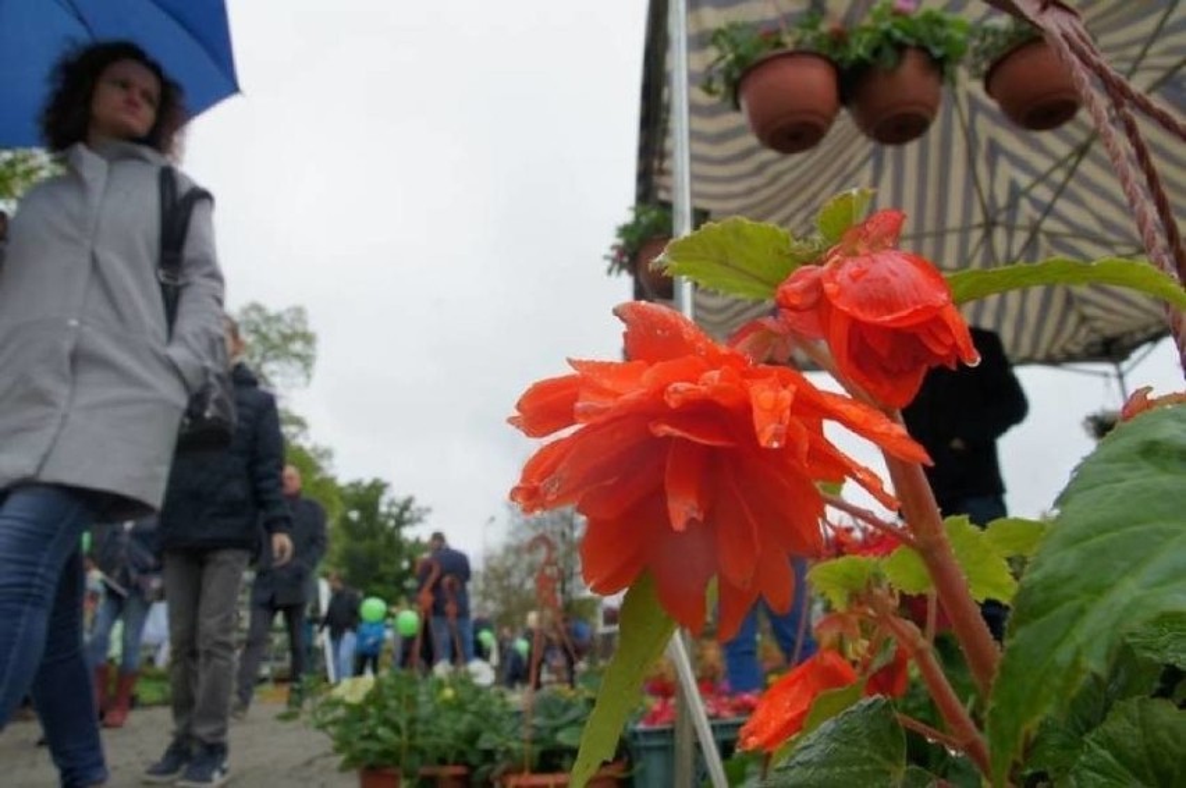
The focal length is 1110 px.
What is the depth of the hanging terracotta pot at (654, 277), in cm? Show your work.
Edges: (653, 238), (660, 301)
Physical size ≈ 22.3 cm
Apparent size = √((660 - 653)² + (301 - 238)²) = 63 px
Distance from the camera = focal length · physical size / apparent size = 1110 · 22.3 / 63 = 392.9 cm
